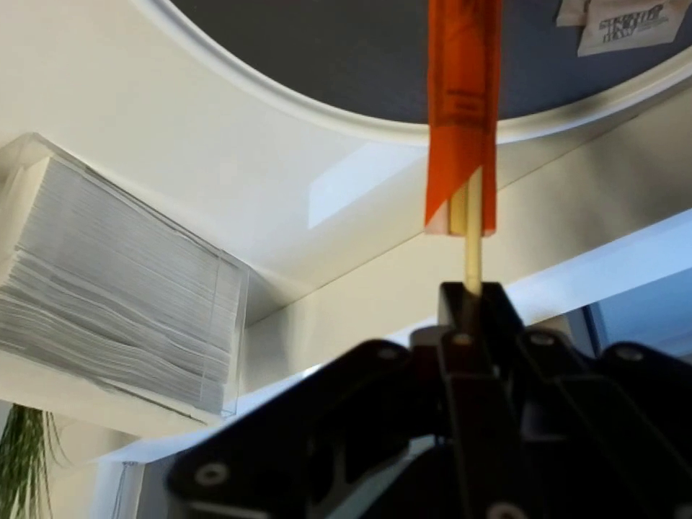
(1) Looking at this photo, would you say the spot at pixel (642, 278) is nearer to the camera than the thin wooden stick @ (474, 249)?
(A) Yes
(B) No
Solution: B
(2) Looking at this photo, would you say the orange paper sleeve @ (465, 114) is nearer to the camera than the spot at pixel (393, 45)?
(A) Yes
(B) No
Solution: A
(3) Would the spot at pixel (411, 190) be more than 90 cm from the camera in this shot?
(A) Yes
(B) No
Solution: B
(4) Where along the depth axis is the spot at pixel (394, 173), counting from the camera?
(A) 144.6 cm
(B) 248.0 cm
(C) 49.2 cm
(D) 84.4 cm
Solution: C
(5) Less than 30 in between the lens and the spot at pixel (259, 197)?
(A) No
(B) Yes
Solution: B
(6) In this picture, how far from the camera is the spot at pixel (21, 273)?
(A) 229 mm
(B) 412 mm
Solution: B
